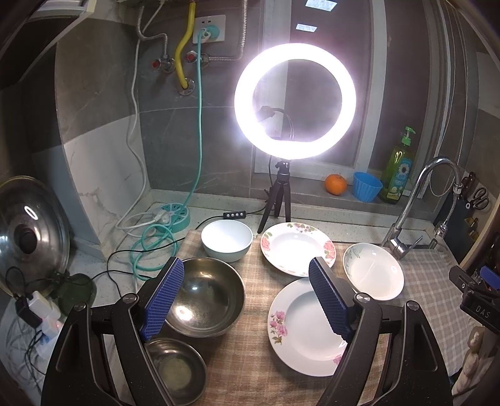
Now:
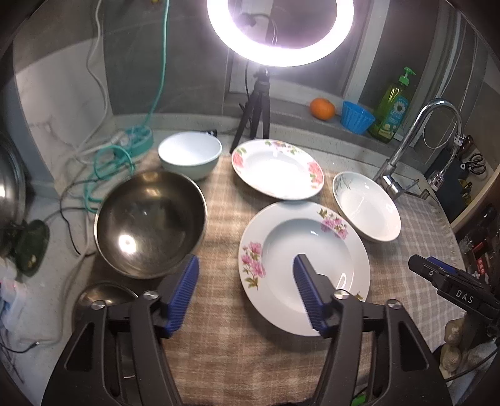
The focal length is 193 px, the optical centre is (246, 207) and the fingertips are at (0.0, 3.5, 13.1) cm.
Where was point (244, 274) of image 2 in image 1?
[272, 334]
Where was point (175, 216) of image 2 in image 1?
[220, 294]
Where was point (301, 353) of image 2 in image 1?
[314, 390]
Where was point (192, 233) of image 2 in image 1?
[234, 307]
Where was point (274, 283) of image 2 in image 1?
[294, 340]
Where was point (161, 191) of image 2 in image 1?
[207, 274]
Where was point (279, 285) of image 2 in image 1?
[298, 341]
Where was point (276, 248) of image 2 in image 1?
[296, 315]
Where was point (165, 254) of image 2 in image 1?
[211, 320]
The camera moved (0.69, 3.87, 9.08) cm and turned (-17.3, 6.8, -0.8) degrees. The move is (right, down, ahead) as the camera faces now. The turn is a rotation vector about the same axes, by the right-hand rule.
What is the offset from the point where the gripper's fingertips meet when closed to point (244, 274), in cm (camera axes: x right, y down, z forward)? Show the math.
Match in image 1: (272, 334)
Lens distortion: too large to triangulate
Depth by eye ≈ 21.9 cm
Right of the camera ≈ -0.2 cm
Down from the camera ≈ 8.0 cm
From the fingertips = (right, down, depth) - fingertips = (-0.2, 8.0, 21.9) - (0.0, 3.5, 13.1) = (-0.2, 4.5, 8.8) cm
Between the fingers? no
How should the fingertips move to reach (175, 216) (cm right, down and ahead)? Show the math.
Match in image 1: (220, 294)
Lens distortion: small
Corrected for the turn = (220, 294) rotated by (17.3, -6.8, 0.8) degrees = (198, 231)
Parallax in x = 198 - 175 = 23 px
Pixels from centre = 198 - 246 = -48 px
Depth = (focal length * move right - pixels from centre * move ahead) / parallax = (193 * 0.69 - (-48) * 9.08) / 23 = (133.17 - (-435.84)) / 23 = 569.01 / 23 = 24.7 cm
Right of the camera ≈ -9.6 cm
Down from the camera ≈ 1.3 cm
From the fingertips = (right, down, depth) - fingertips = (-9.6, 1.3, 24.7) - (0.0, 3.5, 13.1) = (-9.6, -2.2, 11.6) cm
Between the fingers? no
